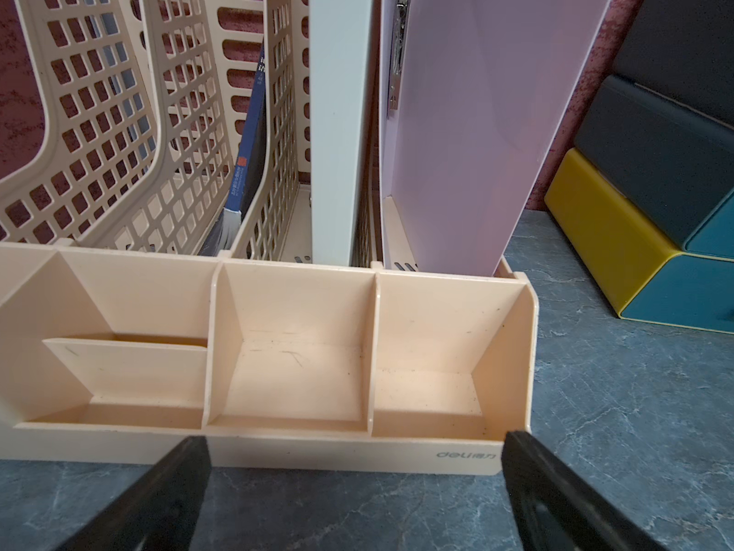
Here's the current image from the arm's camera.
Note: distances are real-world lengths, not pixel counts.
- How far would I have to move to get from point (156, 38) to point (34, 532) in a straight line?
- 27.7 centimeters
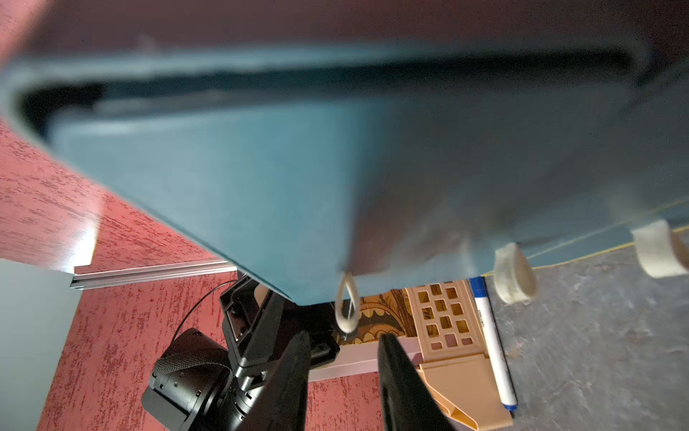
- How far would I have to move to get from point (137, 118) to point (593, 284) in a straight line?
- 27.4 centimeters
